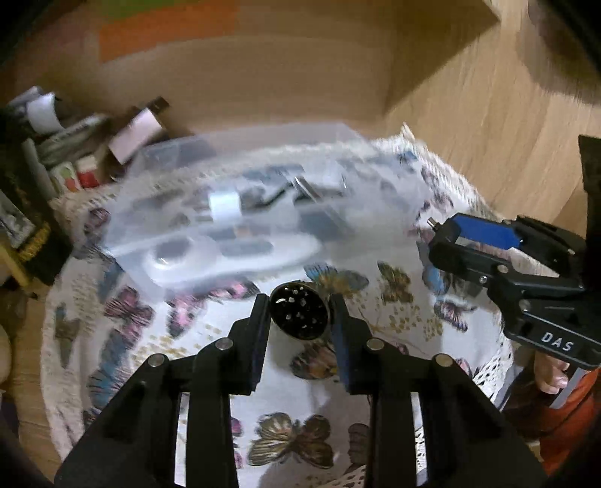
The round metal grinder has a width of three centimetres.
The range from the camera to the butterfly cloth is eleven centimetres.
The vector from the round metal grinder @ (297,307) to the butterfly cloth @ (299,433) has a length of nine centimetres.
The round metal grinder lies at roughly eleven centimetres from the camera.
